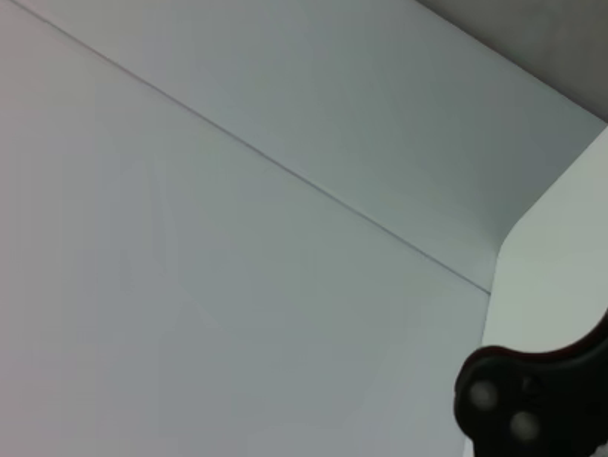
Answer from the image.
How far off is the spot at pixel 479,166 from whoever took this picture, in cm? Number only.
78.4
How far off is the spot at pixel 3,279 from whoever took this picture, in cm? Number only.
52.3
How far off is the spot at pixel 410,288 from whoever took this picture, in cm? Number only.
65.7
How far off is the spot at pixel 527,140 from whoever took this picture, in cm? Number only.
83.6
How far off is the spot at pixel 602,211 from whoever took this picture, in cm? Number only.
60.5
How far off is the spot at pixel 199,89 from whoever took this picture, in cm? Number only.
69.3
